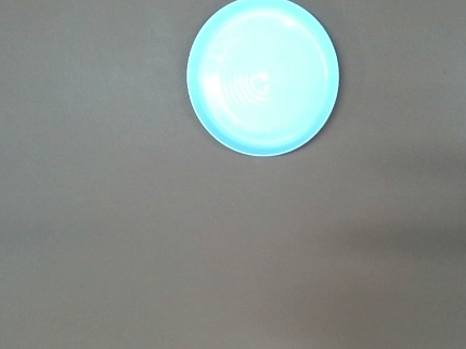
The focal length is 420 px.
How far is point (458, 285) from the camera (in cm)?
57.9
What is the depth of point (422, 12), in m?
0.496
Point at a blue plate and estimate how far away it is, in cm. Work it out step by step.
Position in the image: (263, 75)
Opposite edges: (185, 76), (339, 76)
Apparent size = 339 − 185 = 154 px
True size ≈ 18.9 cm
Distance = focal length × true size / apparent size = 420 × 18.9 / 154 = 51.5 cm
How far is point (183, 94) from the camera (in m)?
0.536
